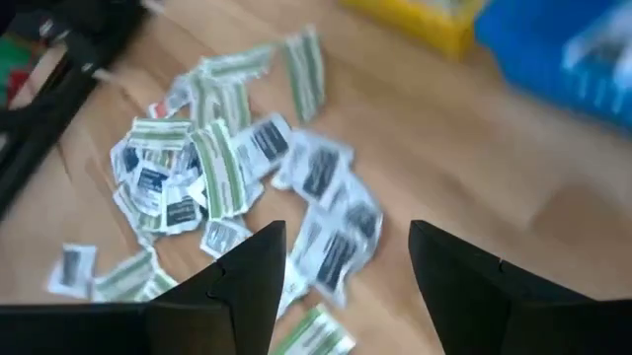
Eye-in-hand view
pixel (113,226) vs pixel (220,134) farther: pixel (113,226)
pixel (383,237) distance from viewpoint: 0.206 metres
distant one of pixel (30,99), pixel (232,66): pixel (30,99)
